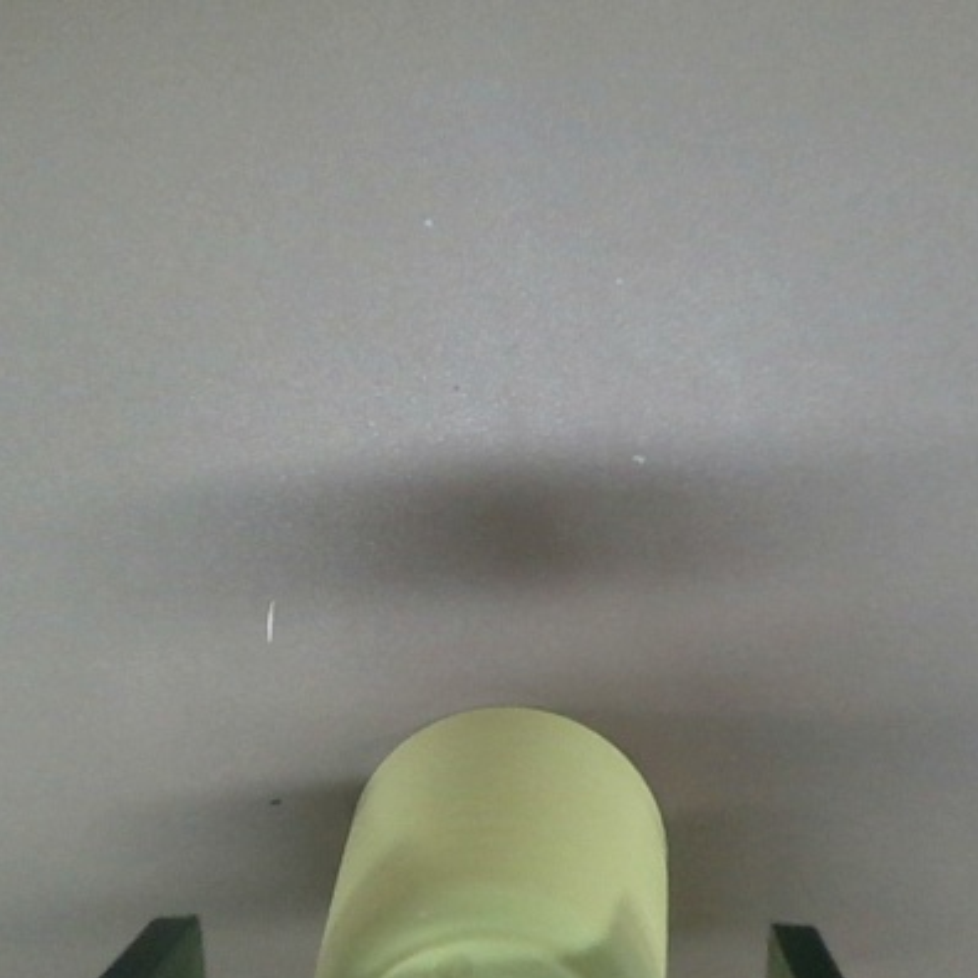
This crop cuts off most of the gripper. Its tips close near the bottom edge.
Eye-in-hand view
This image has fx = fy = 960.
1. How much do I need to move up or down, in my own frame, to center the gripper on the cup at pixel <491, 942>?
up: 1.0 cm
